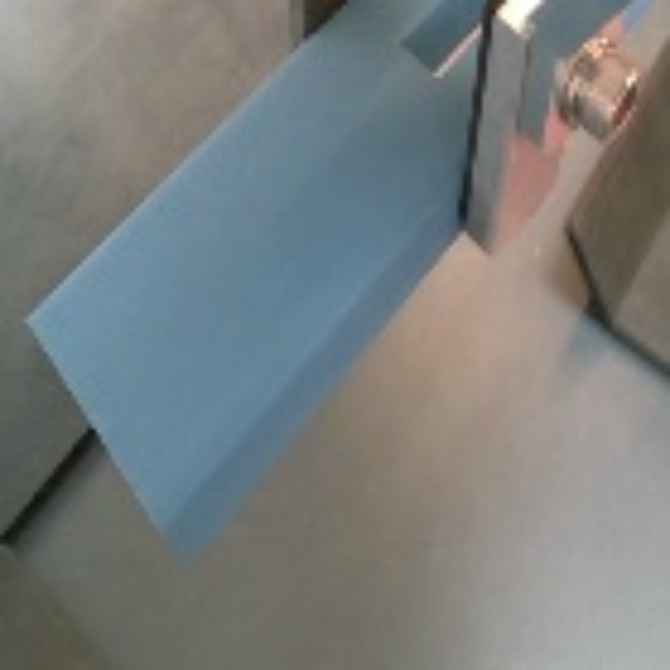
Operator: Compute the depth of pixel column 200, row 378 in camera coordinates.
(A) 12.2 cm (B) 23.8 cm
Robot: A
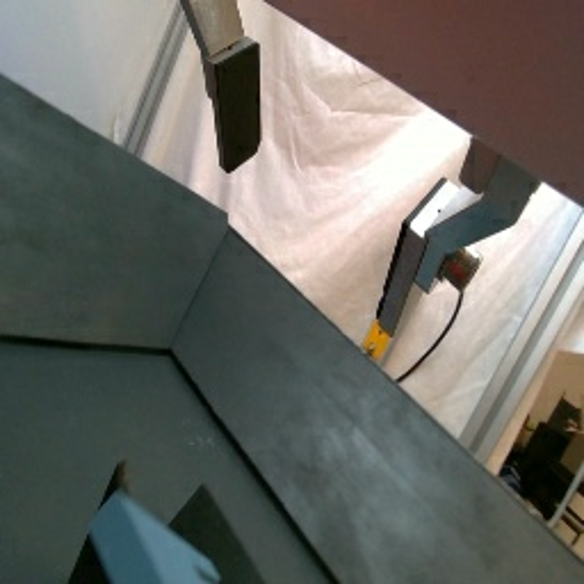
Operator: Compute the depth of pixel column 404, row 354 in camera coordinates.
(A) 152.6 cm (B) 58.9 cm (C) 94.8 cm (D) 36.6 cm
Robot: B
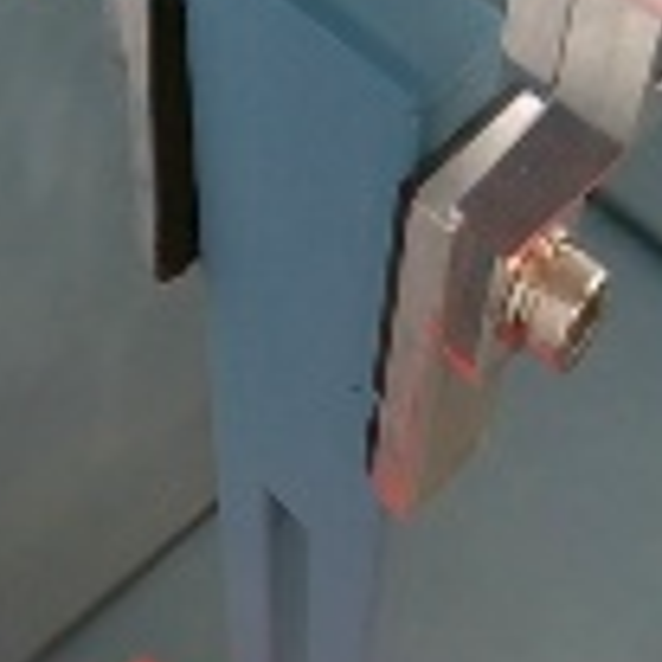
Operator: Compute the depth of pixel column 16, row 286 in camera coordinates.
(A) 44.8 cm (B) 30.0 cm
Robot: A
